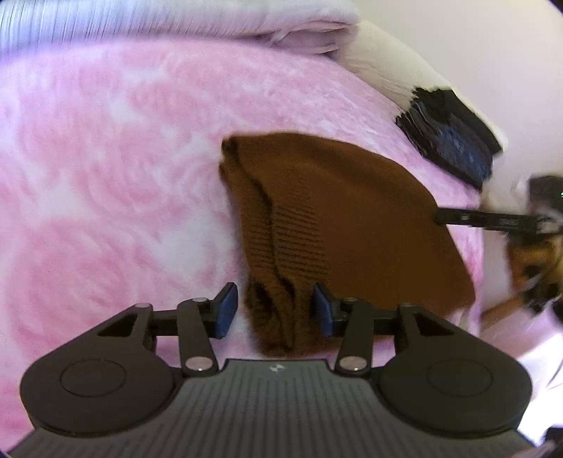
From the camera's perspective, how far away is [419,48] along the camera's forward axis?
0.938 meters

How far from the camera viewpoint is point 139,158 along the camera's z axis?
0.687ft

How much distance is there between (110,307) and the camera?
0.129 meters

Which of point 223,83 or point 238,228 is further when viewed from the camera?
point 223,83

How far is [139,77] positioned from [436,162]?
0.724m

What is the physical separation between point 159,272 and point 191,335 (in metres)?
0.097

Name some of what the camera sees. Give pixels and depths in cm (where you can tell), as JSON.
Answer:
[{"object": "pink rose-patterned bed cover", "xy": [106, 197], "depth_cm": 17.1}, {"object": "brown knit sweater", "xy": [345, 218]}]

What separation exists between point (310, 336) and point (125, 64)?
0.434 meters

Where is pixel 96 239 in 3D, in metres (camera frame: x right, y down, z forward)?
(-0.124, 0.010, 0.150)

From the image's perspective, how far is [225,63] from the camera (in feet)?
1.420

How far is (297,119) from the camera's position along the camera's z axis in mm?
388

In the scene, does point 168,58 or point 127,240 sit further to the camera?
point 168,58

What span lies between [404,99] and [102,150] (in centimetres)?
107.4

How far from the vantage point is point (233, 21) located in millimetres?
521

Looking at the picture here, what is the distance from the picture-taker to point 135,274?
5.87 inches

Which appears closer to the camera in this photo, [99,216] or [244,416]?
[244,416]

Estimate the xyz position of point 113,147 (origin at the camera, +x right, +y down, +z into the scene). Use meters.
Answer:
(-0.153, -0.073, 0.204)

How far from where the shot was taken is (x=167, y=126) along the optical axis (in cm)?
25.4
